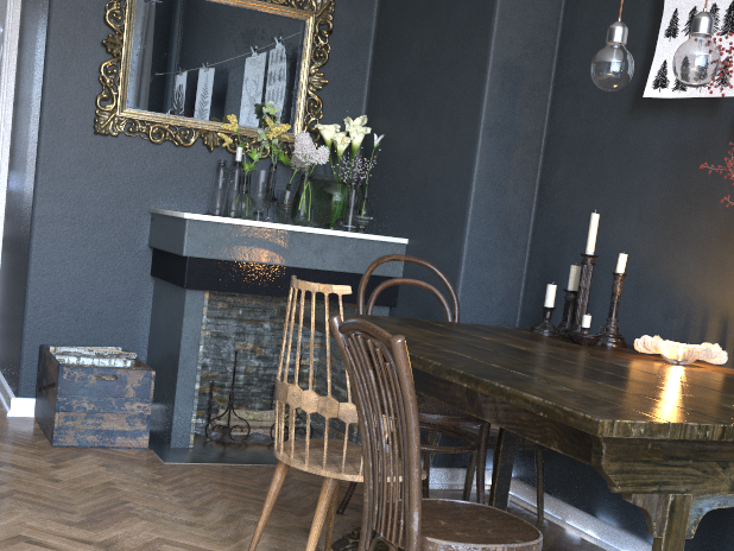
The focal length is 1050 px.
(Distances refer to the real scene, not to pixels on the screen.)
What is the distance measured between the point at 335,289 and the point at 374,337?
0.59 m

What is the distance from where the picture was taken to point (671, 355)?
9.50 ft

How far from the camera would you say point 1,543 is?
2889 millimetres

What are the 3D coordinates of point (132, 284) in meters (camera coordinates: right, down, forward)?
(-1.06, 0.04, 4.73)

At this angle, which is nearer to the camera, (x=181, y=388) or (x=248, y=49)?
(x=181, y=388)

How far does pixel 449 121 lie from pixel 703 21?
185 centimetres

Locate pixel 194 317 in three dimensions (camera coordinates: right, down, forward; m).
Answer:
(-0.71, 0.17, 4.29)

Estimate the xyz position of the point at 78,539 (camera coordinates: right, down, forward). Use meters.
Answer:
(-0.84, 0.77, 3.00)

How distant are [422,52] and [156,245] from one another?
1.42 meters

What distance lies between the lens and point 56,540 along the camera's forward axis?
297 cm

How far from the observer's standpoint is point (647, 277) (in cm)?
362

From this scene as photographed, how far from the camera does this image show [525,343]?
3.04 m

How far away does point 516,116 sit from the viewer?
420 centimetres

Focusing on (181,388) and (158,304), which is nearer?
(181,388)

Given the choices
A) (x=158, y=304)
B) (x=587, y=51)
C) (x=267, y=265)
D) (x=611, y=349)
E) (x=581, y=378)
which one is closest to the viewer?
(x=581, y=378)

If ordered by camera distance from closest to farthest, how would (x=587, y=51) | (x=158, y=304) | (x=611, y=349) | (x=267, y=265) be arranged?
(x=611, y=349) < (x=587, y=51) < (x=267, y=265) < (x=158, y=304)

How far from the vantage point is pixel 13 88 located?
5.49 meters

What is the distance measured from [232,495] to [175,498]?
0.72ft

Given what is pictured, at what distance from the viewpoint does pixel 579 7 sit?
4.15 metres

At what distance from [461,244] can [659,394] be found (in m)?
1.99

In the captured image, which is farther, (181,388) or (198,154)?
(198,154)

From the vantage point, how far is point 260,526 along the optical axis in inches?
111

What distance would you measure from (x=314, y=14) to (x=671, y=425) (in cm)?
349
